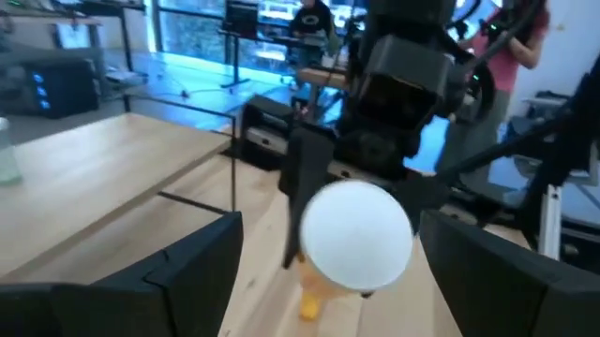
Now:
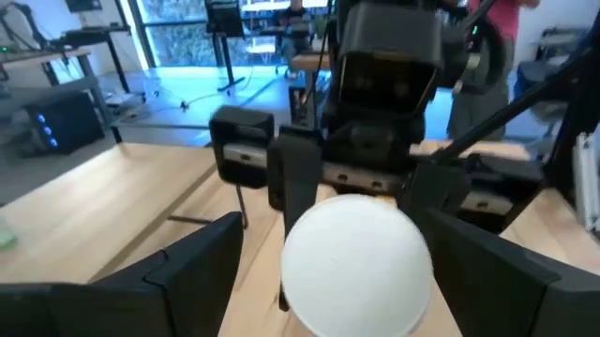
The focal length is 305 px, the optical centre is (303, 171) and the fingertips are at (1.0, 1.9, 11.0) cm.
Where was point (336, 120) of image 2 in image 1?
[348, 125]
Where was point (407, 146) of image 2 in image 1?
[401, 159]
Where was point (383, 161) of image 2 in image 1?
[382, 166]
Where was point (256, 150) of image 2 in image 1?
[276, 137]
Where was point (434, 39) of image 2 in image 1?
[441, 75]
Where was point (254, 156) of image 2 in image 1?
[273, 142]
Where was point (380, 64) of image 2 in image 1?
[395, 86]
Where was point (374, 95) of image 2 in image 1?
[384, 111]
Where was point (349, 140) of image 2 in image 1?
[358, 144]
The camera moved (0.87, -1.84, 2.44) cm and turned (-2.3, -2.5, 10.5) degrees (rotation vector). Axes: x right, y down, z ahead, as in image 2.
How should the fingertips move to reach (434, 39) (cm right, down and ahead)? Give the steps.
In image 1: (441, 75)
Lens distortion: small
Corrected for the turn = (441, 75) rotated by (2.3, 2.5, -10.5) degrees = (438, 34)
Shift in y = 34 - 39 = -5 px, too small to triangulate
Depth by eye ≈ 13.8 cm
Right of the camera = (x - centre x) × depth / focal length = (434 - 303) × 13.8 / 305 = 5.9 cm
Down from the camera = (y - centre y) × depth / focal length = (39 - 171) × 13.8 / 305 = -6.0 cm
From the fingertips = (right, down, depth) - fingertips = (5.9, -6.0, 13.8) - (1.0, 1.9, 11.0) = (4.9, -7.9, 2.8) cm
Is that point where the fingertips would close? no
